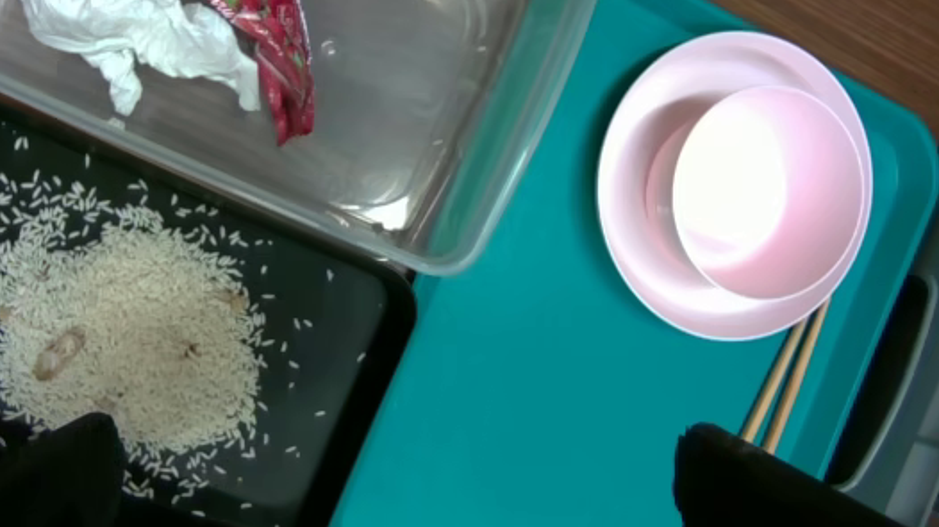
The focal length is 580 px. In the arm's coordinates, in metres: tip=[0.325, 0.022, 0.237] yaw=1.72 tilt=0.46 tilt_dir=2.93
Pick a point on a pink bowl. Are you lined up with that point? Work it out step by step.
Pink bowl: at (766, 174)
Where the gripper would land: (327, 286)
Offset right in the picture ≈ 0.273 m
Offset up in the picture ≈ 0.069 m
Picture right, in the arm's axes = (cos(yaw), sin(yaw)) = (cos(1.72), sin(1.72)) = (-0.149, 0.989)
Picture up, in the arm's axes = (-sin(yaw), cos(yaw)) = (-0.989, -0.149)
Move = offset right · picture right + offset up · picture up = 0.273 · (-0.149, 0.989) + 0.069 · (-0.989, -0.149) = (-0.109, 0.260) m
Target = tip + move = (0.325, 0.022) + (-0.109, 0.260) = (0.216, 0.282) m
Length of the move = √((-0.109)² + 0.260²) = 0.282 m
Lined up (within 0.02 m)? 0.282 ≥ 0.02, so no
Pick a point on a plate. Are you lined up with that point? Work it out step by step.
Plate: at (731, 61)
Where the gripper would land: (327, 286)
Offset right in the picture ≈ 0.242 m
Offset up in the picture ≈ 0.137 m
Picture right, in the arm's axes = (cos(yaw), sin(yaw)) = (cos(1.72), sin(1.72)) = (-0.149, 0.989)
Picture up, in the arm's axes = (-sin(yaw), cos(yaw)) = (-0.989, -0.149)
Move = offset right · picture right + offset up · picture up = 0.242 · (-0.149, 0.989) + 0.137 · (-0.989, -0.149) = (-0.172, 0.219) m
Target = tip + move = (0.325, 0.022) + (-0.172, 0.219) = (0.153, 0.241) m
Length of the move = √((-0.172)² + 0.219²) = 0.278 m
Lined up (within 0.02 m)? 0.278 ≥ 0.02, so no
